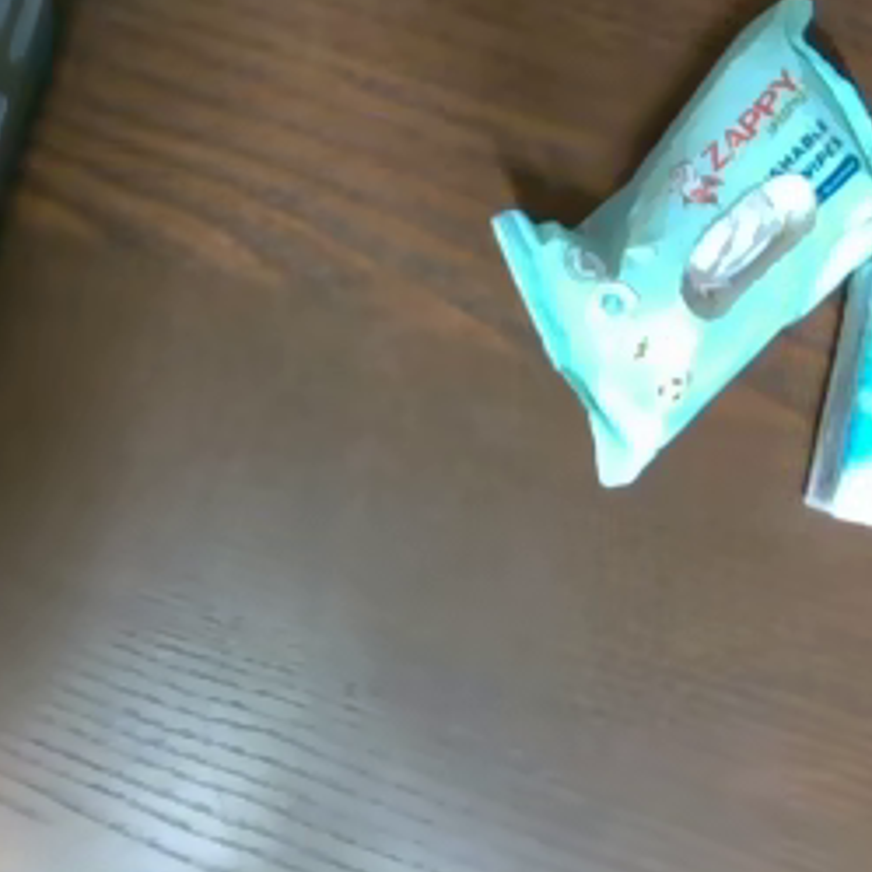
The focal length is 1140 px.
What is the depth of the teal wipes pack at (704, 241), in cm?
29.8
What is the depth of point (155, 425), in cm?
34.9
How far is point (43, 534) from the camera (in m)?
0.353
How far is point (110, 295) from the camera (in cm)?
34.9
